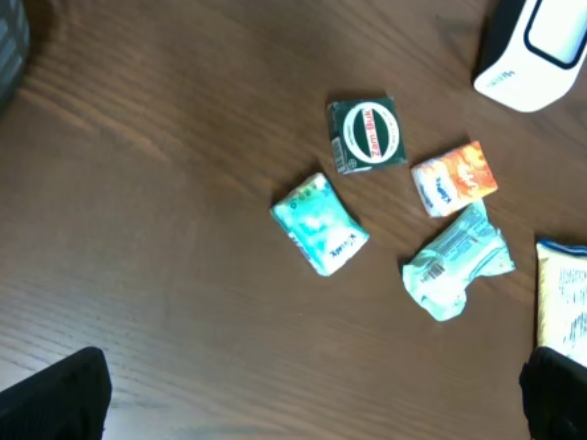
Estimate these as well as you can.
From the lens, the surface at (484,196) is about 45.2 cm away.
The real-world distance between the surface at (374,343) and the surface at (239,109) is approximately 24.5 cm.
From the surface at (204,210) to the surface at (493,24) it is 37.2 cm.
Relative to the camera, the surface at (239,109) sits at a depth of 37.7 cm.
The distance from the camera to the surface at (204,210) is 36.1 cm.
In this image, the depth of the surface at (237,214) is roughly 36.9 cm.
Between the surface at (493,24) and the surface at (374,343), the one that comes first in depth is the surface at (374,343).
